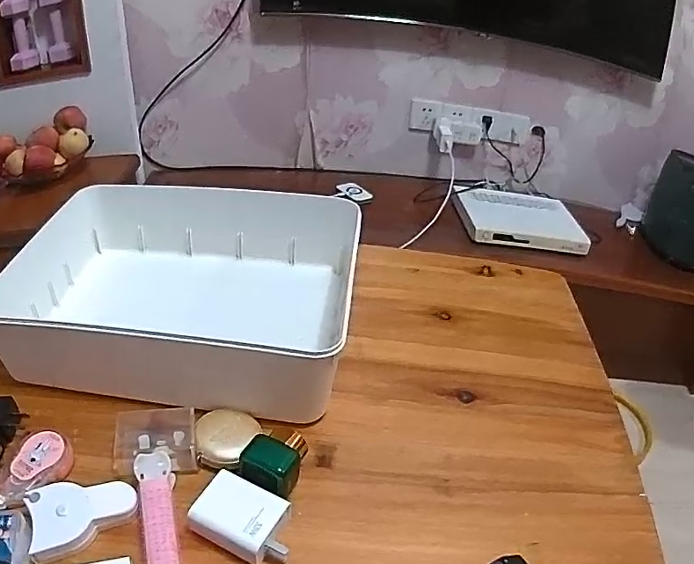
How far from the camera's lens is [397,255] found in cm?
63.3

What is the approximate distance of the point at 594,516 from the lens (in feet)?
1.201

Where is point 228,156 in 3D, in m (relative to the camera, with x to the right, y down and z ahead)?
(-0.312, -0.355, 1.452)

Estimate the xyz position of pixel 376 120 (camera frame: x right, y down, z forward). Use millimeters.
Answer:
(89, -433, 1406)

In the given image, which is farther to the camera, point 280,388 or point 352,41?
point 352,41

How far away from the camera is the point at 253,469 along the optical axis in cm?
33.9

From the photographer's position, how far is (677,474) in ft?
3.893

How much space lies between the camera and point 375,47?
50.80 inches

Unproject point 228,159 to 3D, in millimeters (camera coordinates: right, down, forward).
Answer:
(-314, -346, 1459)

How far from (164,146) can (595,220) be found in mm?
1219

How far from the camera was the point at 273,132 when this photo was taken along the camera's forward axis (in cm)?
141.9

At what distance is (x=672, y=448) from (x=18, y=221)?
5.614ft

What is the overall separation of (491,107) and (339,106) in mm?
399

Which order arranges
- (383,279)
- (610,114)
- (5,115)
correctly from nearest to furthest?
(383,279), (5,115), (610,114)

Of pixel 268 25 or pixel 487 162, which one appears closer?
pixel 268 25

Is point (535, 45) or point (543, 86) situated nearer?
point (535, 45)

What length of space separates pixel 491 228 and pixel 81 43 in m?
1.062

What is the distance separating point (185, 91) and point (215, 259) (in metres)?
0.929

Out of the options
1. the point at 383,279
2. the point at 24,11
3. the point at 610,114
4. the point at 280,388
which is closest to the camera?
the point at 280,388

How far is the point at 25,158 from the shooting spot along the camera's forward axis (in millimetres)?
1062

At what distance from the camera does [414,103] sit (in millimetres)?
1377

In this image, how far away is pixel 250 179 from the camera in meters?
1.426

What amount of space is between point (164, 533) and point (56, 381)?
178 millimetres
